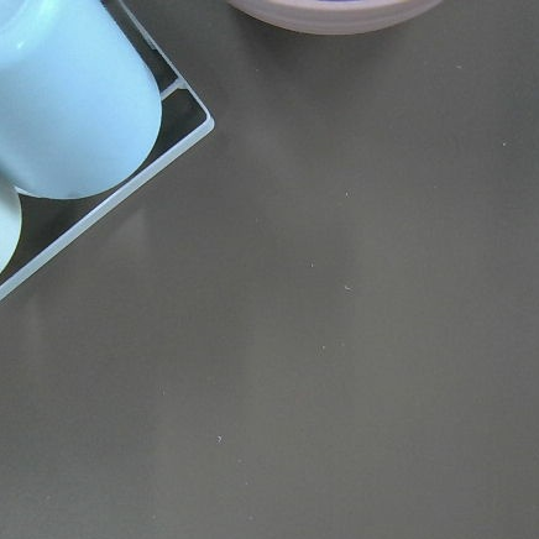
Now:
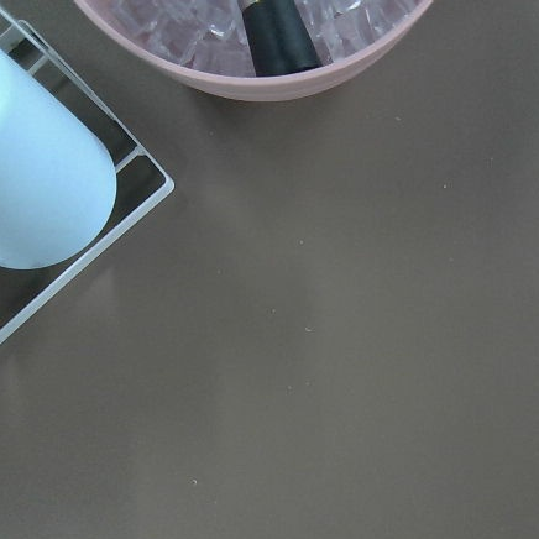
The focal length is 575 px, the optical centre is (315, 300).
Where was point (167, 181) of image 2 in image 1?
[208, 118]
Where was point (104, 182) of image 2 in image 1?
[150, 109]
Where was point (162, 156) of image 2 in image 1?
[203, 92]
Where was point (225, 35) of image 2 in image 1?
out of view
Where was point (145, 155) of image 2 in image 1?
[186, 88]
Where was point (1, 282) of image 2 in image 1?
[31, 215]
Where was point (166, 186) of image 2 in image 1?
[206, 124]
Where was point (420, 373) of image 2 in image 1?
[463, 341]
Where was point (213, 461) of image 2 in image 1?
[239, 418]
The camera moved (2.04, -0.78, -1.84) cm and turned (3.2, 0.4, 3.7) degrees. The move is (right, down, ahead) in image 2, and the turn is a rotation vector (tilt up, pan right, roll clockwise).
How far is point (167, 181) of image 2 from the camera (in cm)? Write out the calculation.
In image 1: (208, 118)
Lens distortion: small
With the camera's turn undone = (208, 118) rotated by (-3.2, -0.4, -3.7) degrees = (195, 160)
Parallax in x = 195 - 167 = 28 px
Pixels from centre = 195 - 315 = -120 px
Depth = (focal length * move right - pixels from centre * move ahead) / parallax = (575 * 2.04 - (-120) * (-1.84)) / 28 = (1173 - 220.8) / 28 = 952.2 / 28 = 34.0 cm
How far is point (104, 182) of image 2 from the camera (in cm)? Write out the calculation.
In image 1: (150, 109)
Lens distortion: small
With the camera's turn undone = (150, 109) rotated by (-3.2, -0.4, -3.7) degrees = (138, 155)
Parallax in x = 138 - 104 = 34 px
Pixels from centre = 138 - 315 = -177 px
Depth = (focal length * move right - pixels from centre * move ahead) / parallax = (575 * 2.04 - (-177) * (-1.84)) / 34 = (1173 - 325.68) / 34 = 847.32 / 34 = 24.9 cm
